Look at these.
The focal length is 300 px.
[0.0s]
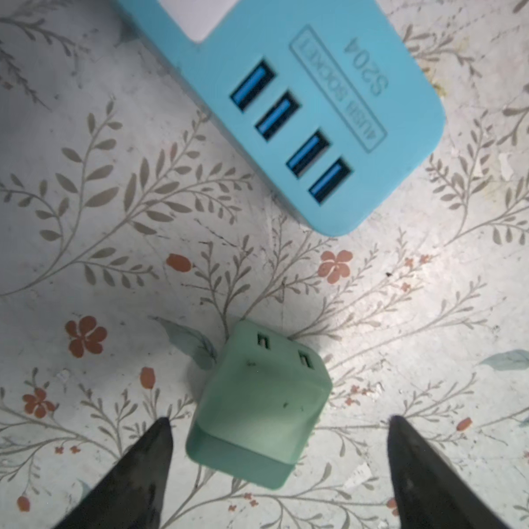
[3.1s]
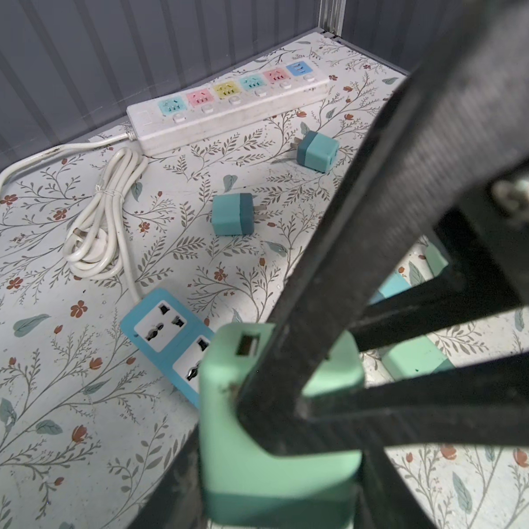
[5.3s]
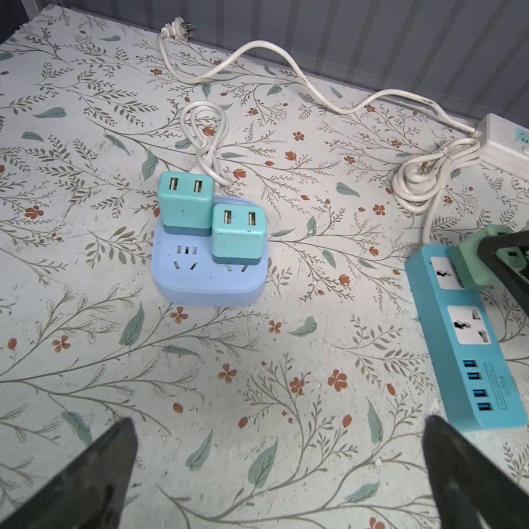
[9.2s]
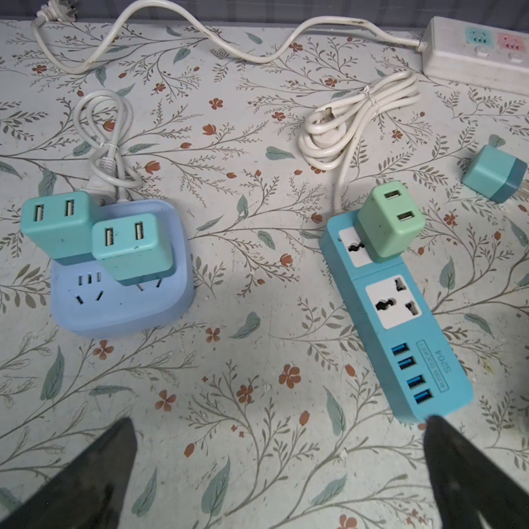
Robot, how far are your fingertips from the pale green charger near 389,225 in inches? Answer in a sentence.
Right now, the pale green charger near 389,225 is 6.1in from the gripper tips.
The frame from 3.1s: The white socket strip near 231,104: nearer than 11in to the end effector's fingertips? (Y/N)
N
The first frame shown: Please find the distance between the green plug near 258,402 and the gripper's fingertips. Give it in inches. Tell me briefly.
The green plug near 258,402 lies roughly 0.5in from the fingertips.
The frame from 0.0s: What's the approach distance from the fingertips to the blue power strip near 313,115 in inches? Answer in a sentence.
Moving straight along its axis, the tool tip reaches the level of the blue power strip near 313,115 after 1.1in.
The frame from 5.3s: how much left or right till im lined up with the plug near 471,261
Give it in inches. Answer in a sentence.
The TCP must translate sideways to align with the plug near 471,261, by 7.0in to the right.
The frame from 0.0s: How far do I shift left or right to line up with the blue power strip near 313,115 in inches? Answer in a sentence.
The TCP must translate sideways to align with the blue power strip near 313,115, by 0.4in to the right.
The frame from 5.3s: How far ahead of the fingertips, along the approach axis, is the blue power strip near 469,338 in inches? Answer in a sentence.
Along the tool axis, the blue power strip near 469,338 sits beyond the tool tip by 5.6in.
